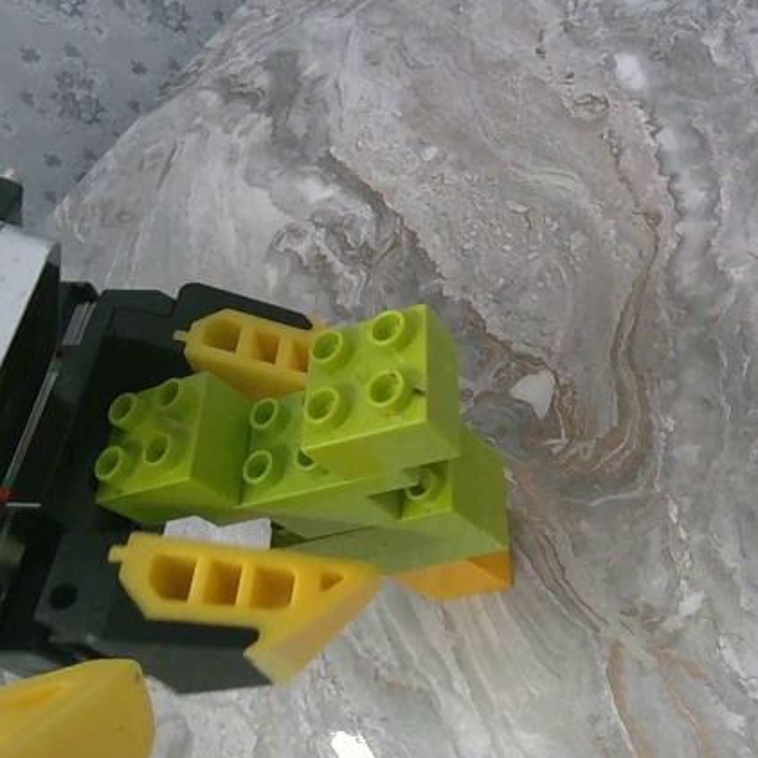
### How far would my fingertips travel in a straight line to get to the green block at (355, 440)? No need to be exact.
I estimate 7 centimeters.

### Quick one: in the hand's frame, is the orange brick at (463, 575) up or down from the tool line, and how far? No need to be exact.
It's 8 centimeters down.

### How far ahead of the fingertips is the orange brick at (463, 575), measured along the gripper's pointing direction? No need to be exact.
13 centimeters.

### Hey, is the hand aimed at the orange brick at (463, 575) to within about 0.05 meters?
no

